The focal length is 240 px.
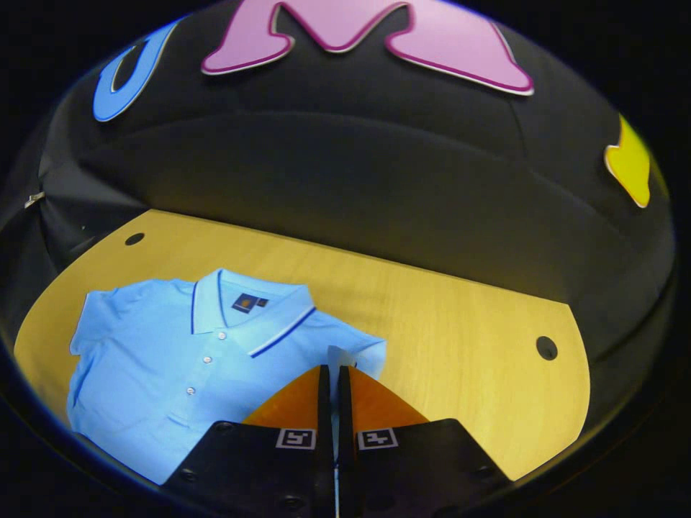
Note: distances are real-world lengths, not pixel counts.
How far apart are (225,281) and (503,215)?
1.317 feet

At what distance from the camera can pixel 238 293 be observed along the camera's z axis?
0.962 ft

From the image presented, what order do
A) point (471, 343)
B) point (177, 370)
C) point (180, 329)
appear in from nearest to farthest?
point (177, 370)
point (180, 329)
point (471, 343)

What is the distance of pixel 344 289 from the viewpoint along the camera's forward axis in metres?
0.33

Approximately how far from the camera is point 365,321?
286mm

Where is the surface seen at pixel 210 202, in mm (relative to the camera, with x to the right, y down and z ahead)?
(-263, -129, 387)

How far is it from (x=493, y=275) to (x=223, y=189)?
49.6 cm

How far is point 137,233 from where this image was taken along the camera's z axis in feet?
1.29

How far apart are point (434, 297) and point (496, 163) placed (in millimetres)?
234

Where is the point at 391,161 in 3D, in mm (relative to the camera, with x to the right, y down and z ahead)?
(54, -126, 240)

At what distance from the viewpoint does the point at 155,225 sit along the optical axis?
1.387 ft

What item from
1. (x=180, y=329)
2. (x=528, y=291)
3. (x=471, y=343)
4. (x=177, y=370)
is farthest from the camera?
(x=528, y=291)

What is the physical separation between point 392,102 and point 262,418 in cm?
29.0

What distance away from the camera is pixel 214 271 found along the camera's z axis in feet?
1.01

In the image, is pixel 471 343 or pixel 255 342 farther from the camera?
pixel 471 343

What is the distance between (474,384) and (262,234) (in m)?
0.44

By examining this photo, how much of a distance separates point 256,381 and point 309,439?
6.66 inches

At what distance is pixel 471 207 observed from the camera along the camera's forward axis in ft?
0.84

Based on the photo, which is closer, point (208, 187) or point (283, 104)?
point (283, 104)

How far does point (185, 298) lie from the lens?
10.30 inches

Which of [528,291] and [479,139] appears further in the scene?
[528,291]

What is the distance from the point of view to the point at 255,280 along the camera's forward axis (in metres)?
0.31

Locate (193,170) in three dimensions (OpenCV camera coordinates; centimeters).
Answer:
(-25.9, -17.7, 31.1)
